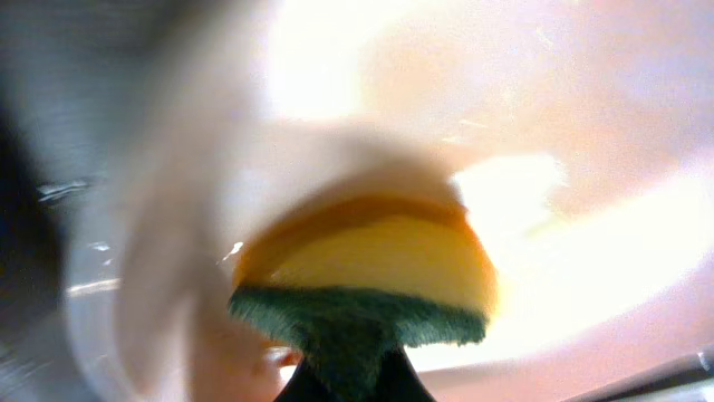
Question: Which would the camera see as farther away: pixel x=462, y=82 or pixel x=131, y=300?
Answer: pixel x=131, y=300

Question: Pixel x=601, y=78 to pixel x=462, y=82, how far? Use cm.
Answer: 2.7

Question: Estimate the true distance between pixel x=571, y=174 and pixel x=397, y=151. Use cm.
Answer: 4.3

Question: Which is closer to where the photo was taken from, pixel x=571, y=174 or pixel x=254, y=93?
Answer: pixel x=254, y=93

